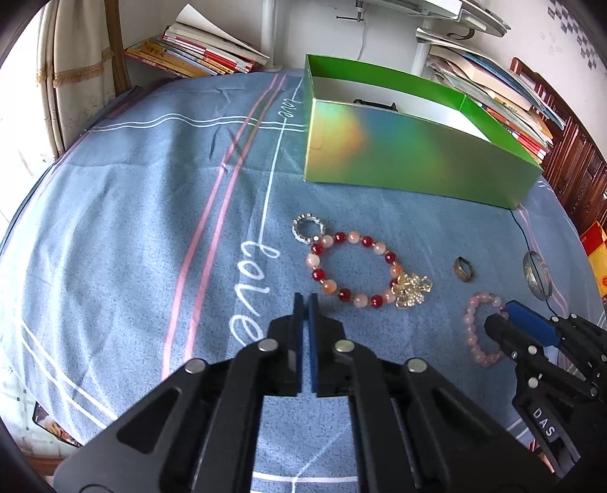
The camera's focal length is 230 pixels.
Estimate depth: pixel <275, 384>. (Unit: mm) 66 mm
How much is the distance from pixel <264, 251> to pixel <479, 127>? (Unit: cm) 36.7 cm
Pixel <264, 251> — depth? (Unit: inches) 5.9 in
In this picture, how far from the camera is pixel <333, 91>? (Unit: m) 0.288 m
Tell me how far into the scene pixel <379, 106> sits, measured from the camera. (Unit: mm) 265 mm
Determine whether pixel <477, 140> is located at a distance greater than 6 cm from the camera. Yes
